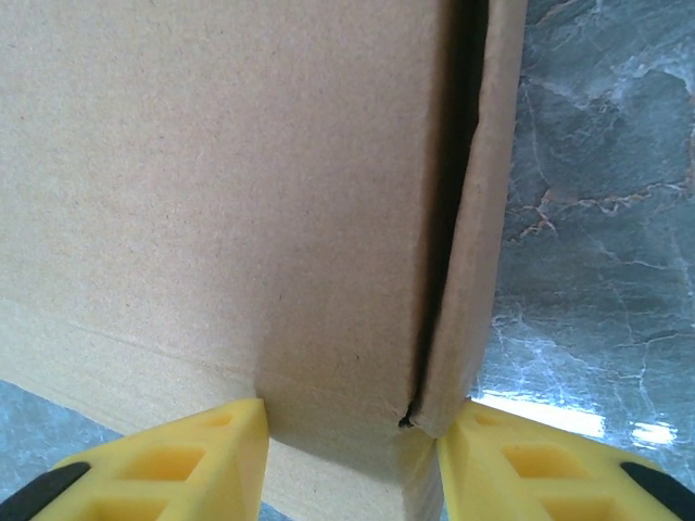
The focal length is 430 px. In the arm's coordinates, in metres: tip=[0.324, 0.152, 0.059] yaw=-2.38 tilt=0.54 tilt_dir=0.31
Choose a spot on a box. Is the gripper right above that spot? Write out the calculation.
Box: pixel (217, 195)
Spot straight below the gripper: (353, 416)
Offset right in the picture ≈ -0.031 m
Offset up in the picture ≈ 0.047 m
Picture right, in the arm's axes = (cos(yaw), sin(yaw)) = (cos(-2.38), sin(-2.38)) = (-0.724, -0.690)
Picture up, in the arm's axes = (-sin(yaw), cos(yaw)) = (0.690, -0.724)
Move = offset right · picture right + offset up · picture up = -0.031 · (-0.724, -0.690) + 0.047 · (0.690, -0.724) = (0.055, -0.013) m
Goal = tip + move = (0.324, 0.152) + (0.055, -0.013) = (0.379, 0.139) m
Length of the move = √(0.055² + (-0.013)²) = 0.057 m
Lined up (within 0.02 m)? 0.057 ≥ 0.02, so no
